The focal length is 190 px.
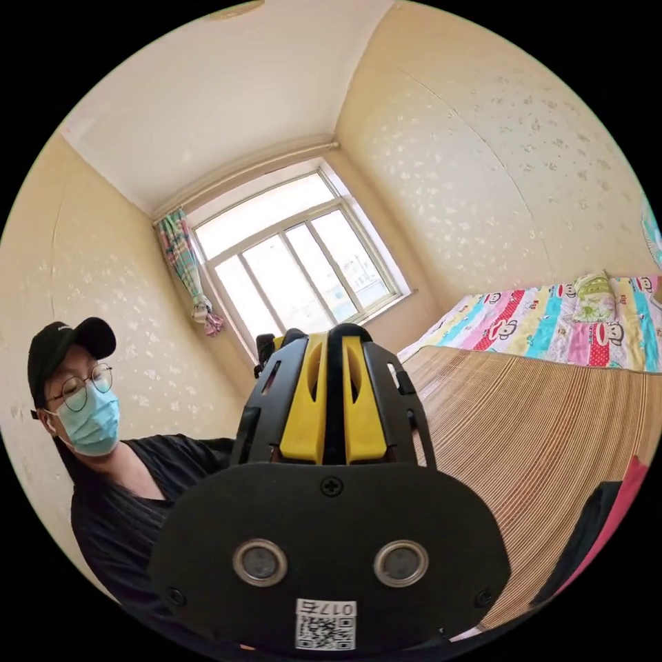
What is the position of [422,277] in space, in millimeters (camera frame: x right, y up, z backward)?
(1164, 787, -2267)

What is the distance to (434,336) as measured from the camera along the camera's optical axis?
160.5 centimetres

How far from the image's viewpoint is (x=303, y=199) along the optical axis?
221.8 centimetres

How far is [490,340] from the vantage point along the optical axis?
1.02 meters

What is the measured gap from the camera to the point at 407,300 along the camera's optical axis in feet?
7.43

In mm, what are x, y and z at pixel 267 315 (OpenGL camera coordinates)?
(-754, 269, -2161)

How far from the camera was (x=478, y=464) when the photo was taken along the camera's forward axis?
494 millimetres

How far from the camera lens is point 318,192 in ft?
7.38

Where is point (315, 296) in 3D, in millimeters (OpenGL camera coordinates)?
(-198, 504, -2258)

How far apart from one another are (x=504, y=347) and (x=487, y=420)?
546 millimetres

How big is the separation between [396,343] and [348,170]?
2.39 meters

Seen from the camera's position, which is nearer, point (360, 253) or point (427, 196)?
point (427, 196)

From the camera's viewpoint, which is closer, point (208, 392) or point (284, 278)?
point (208, 392)

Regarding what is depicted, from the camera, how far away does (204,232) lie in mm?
2023

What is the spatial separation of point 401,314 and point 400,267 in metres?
0.60

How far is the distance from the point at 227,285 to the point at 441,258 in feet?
8.27

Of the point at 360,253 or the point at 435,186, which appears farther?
the point at 360,253

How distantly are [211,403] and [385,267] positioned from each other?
8.152 feet

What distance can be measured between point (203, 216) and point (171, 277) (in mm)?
972

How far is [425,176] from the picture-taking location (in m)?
1.37

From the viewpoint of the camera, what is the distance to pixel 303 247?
223.3 centimetres
